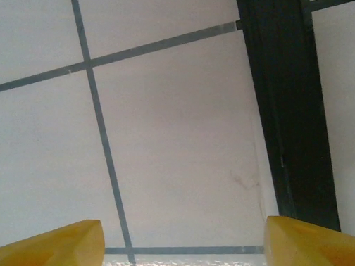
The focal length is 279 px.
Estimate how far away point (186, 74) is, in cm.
12.4
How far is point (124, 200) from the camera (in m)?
0.145
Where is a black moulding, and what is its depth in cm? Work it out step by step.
Location: (289, 99)
Edges: (257, 98), (321, 89)
Apparent span = √((321 − 257)² + (98 − 89)²) = 65 px
Real span ≈ 2.5 cm
Distance = focal length × real span / apparent span = 279 × 2.5 / 65 = 10.7 cm
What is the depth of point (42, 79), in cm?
14.7
